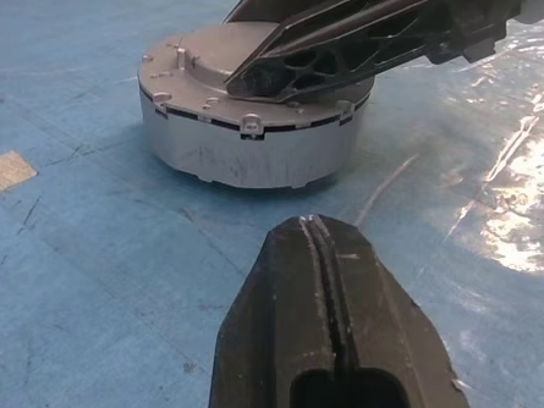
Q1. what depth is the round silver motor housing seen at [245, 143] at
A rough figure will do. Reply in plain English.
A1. 162 mm or so.

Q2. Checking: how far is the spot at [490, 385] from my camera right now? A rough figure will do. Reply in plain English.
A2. That's 126 mm.

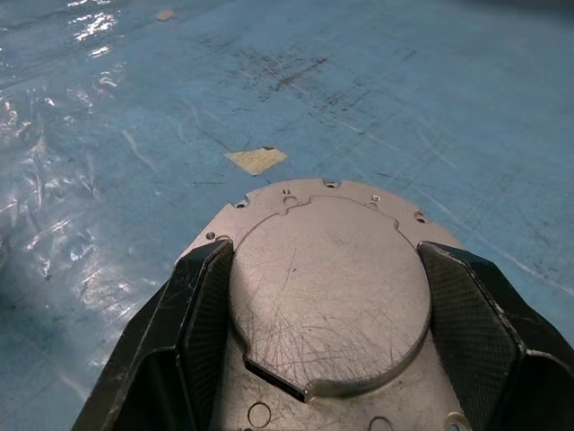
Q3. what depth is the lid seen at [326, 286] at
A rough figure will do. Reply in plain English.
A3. 94 mm or so.

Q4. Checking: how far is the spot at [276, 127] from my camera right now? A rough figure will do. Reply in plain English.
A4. That's 218 mm.

